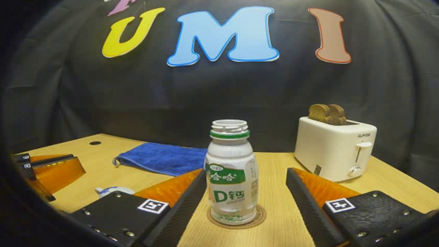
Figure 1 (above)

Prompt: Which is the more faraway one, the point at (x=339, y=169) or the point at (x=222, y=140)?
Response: point at (x=339, y=169)

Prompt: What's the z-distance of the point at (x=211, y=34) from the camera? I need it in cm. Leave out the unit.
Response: 47.1

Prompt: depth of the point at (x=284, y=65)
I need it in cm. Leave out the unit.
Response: 44.7

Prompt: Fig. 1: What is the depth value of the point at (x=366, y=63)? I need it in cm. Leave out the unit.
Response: 38.0

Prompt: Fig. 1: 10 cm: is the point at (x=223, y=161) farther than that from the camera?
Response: yes

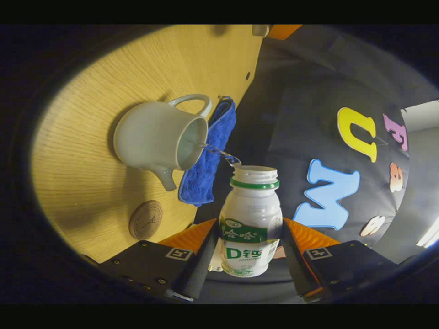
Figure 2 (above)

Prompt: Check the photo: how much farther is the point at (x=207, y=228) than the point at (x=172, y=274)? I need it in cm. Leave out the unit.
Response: 6.6

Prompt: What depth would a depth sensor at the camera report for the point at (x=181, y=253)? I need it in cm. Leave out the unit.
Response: 7.1

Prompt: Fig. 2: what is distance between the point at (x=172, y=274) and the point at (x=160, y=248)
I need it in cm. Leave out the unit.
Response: 2.8

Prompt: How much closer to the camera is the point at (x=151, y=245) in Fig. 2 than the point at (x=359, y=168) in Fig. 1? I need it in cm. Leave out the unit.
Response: 17.3

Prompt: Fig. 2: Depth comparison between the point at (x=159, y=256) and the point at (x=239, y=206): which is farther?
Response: point at (x=239, y=206)

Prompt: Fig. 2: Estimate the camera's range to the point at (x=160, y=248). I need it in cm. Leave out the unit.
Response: 7.6

